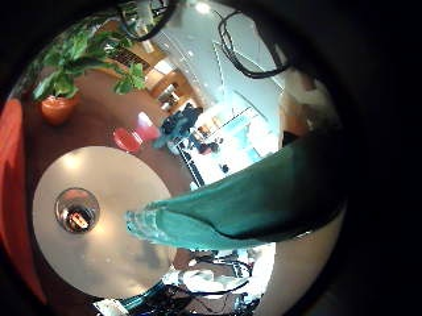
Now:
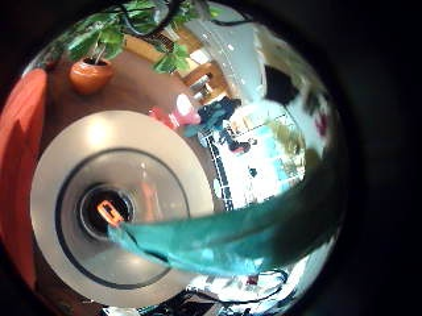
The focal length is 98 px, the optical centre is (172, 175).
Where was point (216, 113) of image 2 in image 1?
[180, 122]
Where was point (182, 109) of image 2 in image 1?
[143, 127]
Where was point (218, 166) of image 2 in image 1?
[192, 169]
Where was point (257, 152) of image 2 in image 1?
[227, 148]
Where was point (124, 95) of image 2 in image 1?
[92, 120]
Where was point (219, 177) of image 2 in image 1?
[195, 179]
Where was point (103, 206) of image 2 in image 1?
[75, 216]
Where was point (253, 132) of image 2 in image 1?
[221, 130]
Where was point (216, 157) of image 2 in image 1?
[189, 161]
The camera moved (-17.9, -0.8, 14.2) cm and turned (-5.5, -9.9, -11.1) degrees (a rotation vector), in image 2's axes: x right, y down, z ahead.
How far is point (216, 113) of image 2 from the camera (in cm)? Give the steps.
Same point in image 1: (180, 122)
Lens distortion: too large to triangulate
Estimated depth ≈ 188.4 cm
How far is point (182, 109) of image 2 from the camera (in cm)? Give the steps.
Same point in image 1: (143, 127)
Lens distortion: too large to triangulate
Estimated depth ≈ 118.8 cm
